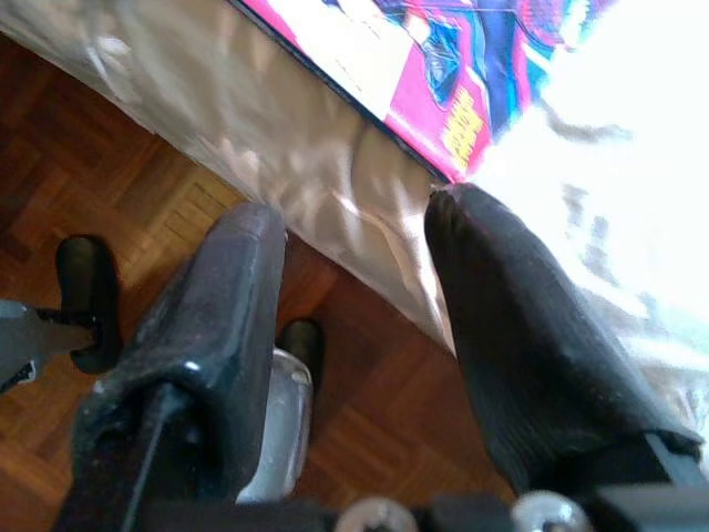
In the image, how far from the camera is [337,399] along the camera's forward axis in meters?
0.70

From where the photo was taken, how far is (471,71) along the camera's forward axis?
0.24 metres

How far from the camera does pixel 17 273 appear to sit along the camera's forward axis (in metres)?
0.66

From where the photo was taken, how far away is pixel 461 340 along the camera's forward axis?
8.0cm

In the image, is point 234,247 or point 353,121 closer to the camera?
point 234,247

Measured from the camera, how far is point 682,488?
0.176 ft

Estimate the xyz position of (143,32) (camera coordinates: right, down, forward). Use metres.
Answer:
(-0.121, -0.135, 0.260)

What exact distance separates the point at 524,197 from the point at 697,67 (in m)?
0.12

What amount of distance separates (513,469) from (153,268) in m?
0.69

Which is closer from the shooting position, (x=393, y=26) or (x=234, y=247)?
(x=234, y=247)

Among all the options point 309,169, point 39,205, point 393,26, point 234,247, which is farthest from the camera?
point 39,205

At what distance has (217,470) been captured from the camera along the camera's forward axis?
2.53 inches

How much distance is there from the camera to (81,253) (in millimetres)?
655

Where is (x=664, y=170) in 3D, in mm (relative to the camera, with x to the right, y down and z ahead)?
(184, -54, 256)

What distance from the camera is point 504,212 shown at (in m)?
0.08

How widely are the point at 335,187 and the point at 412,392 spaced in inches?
19.68

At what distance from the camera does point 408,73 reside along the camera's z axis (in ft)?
0.79

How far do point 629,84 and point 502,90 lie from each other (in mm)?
75

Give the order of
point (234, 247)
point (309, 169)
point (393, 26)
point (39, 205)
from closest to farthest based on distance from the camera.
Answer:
point (234, 247), point (393, 26), point (309, 169), point (39, 205)

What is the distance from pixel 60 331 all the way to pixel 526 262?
0.72 metres

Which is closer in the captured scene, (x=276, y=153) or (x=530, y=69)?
(x=530, y=69)

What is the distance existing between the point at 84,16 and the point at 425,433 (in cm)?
67.1

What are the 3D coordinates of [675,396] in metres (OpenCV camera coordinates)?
(0.208, 0.085, 0.281)
